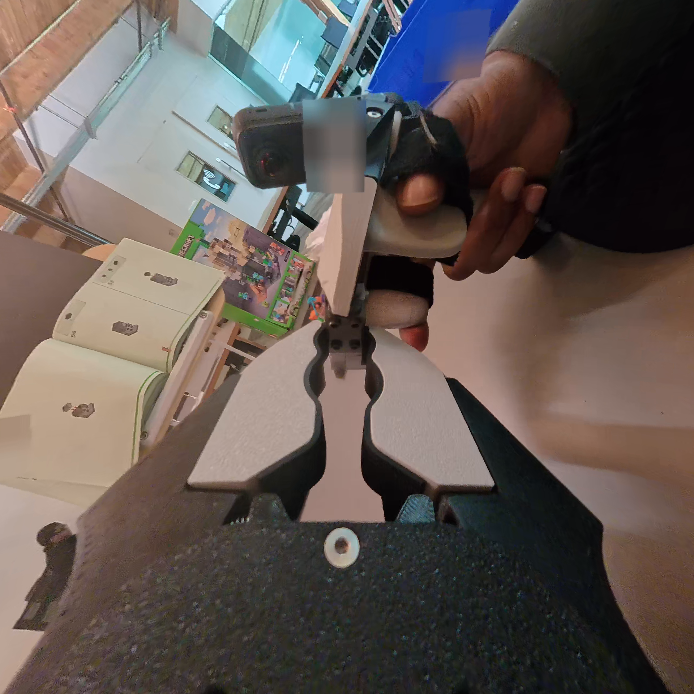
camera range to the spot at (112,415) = 37.9 cm
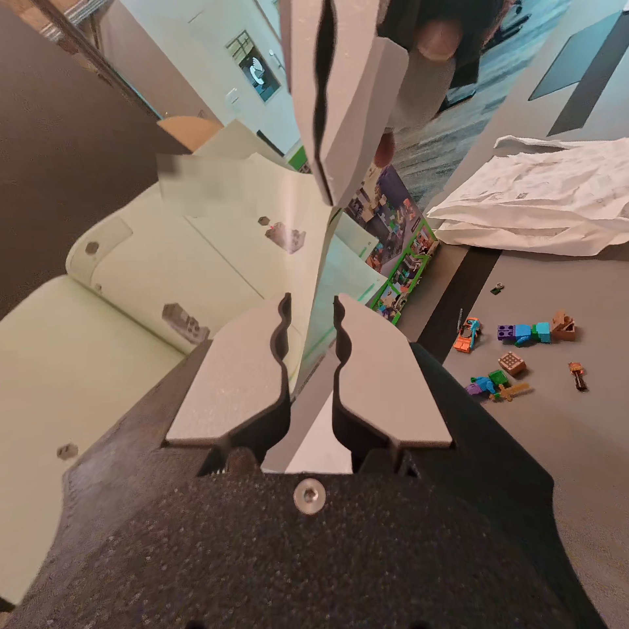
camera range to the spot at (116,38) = 351.0 cm
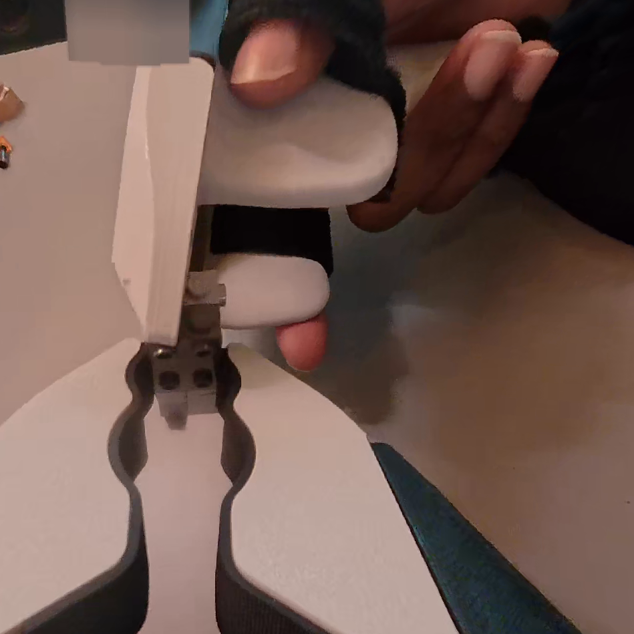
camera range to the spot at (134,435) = 9.5 cm
